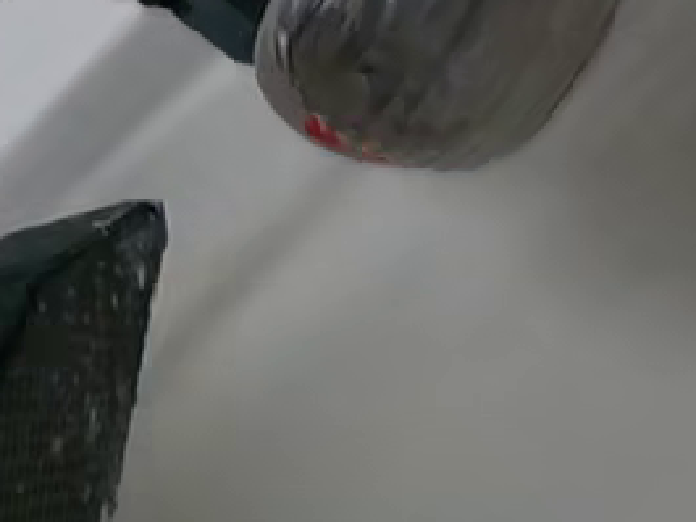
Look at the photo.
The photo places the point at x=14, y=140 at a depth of forty-eight centimetres.
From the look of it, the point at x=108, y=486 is nine centimetres from the camera.
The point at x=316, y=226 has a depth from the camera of twenty-nine centimetres.
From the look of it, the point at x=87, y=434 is eight centimetres from the camera.
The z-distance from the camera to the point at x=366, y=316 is twenty-five centimetres.
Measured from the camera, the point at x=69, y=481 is eight centimetres away.
